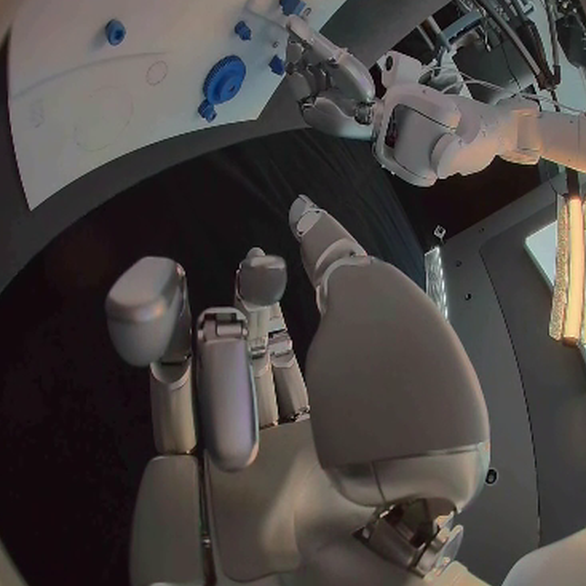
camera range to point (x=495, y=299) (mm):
1302
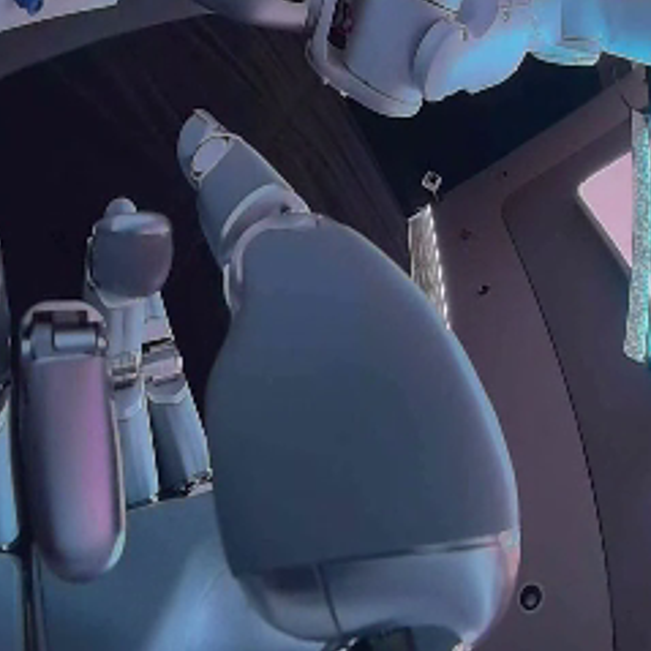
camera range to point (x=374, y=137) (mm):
2760
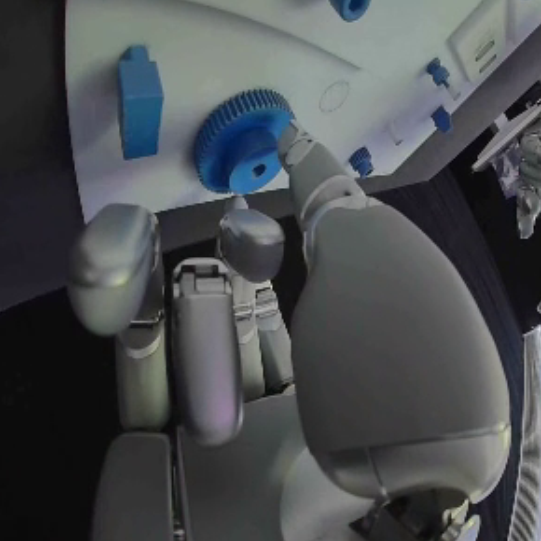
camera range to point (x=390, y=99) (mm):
169
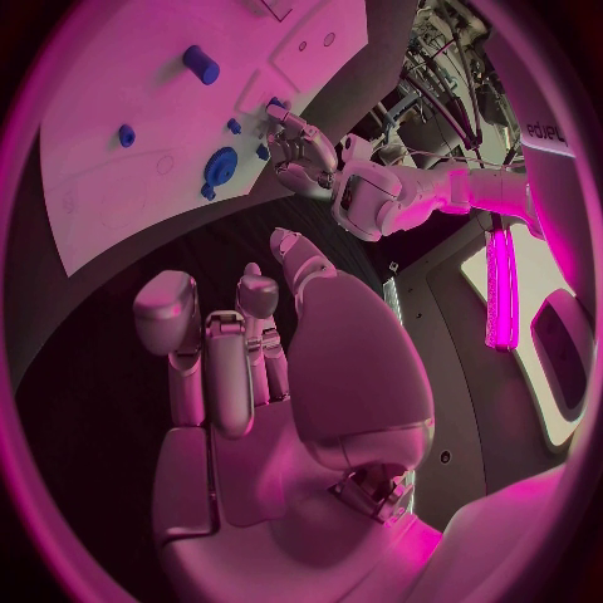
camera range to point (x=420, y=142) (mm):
927
